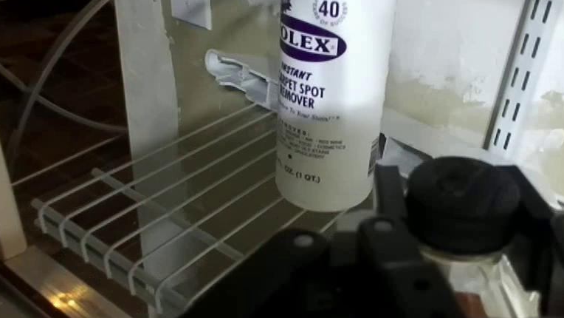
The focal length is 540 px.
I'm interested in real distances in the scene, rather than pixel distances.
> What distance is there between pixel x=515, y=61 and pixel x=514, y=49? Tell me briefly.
Pixel x=514, y=49 lies at a distance from pixel x=515, y=61 of about 1.2cm.
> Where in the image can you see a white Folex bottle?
x=338, y=63
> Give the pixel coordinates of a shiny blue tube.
I can't answer that: there isn't a shiny blue tube in the photo.
